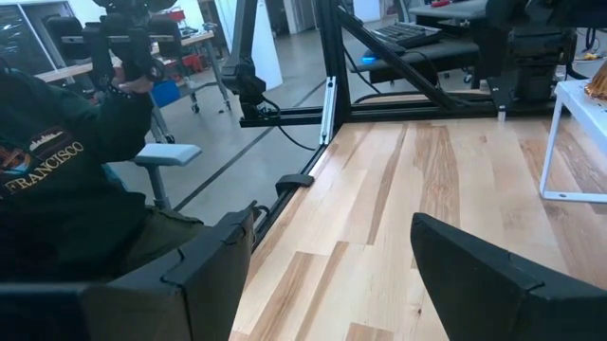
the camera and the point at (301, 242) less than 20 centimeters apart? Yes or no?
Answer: No
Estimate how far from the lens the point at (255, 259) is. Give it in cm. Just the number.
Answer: 36.9
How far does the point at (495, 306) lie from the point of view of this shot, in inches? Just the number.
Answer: 2.6
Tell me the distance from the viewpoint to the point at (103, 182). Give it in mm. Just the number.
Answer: 634
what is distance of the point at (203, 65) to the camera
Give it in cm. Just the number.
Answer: 451.8
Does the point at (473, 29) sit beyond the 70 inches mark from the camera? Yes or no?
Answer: No
